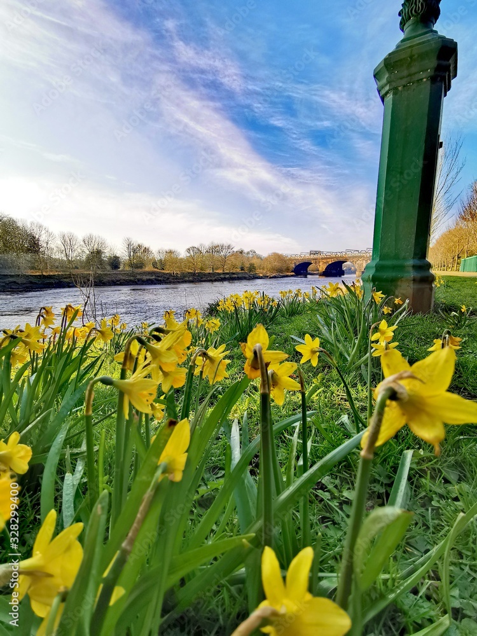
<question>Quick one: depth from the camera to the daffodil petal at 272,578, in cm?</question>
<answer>roughly 17.8 centimetres</answer>
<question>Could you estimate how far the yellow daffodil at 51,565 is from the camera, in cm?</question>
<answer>roughly 20.6 centimetres</answer>
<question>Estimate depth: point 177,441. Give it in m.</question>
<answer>roughly 0.242 metres</answer>
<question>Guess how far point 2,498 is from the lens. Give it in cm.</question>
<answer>roughly 21.5 centimetres</answer>
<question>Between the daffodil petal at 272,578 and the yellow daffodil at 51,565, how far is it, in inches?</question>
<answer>roughly 4.8 inches</answer>
